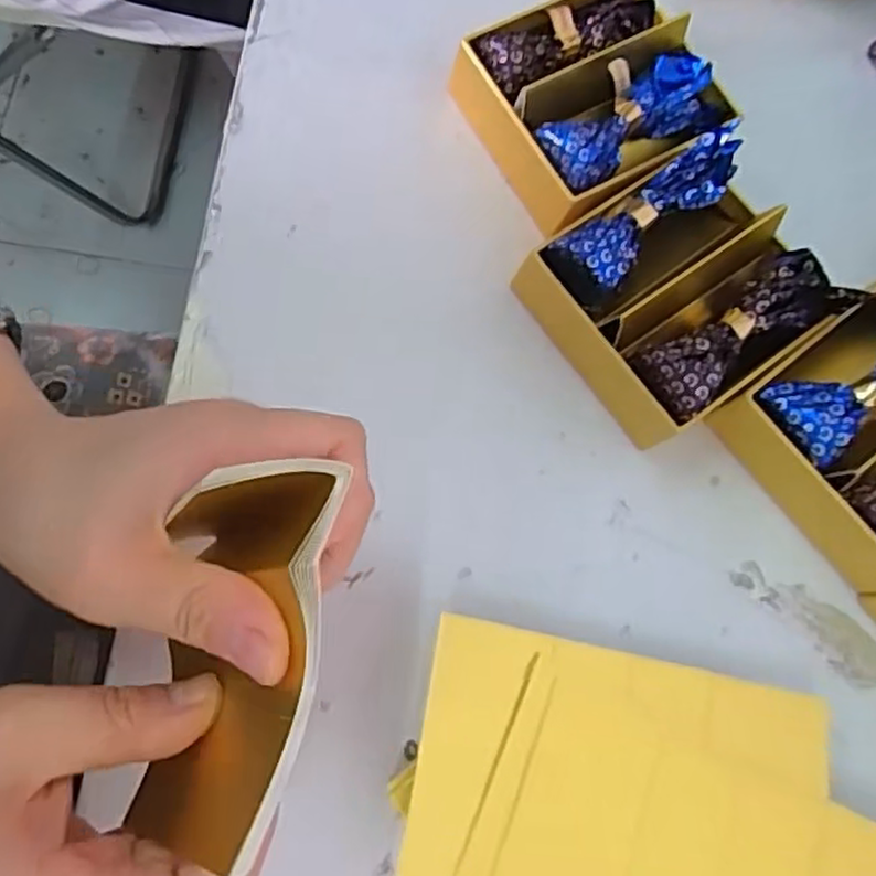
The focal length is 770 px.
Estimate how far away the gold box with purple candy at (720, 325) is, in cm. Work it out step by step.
Opposite edges: (601, 402), (820, 263)
Actual size ≈ 10.0 cm
Size in pixels = √((820 - 601)² + (402 - 263)²) = 259 px
Depth = focal length × actual size / size in pixels = 770 × 10.0 / 259 = 29.7 cm
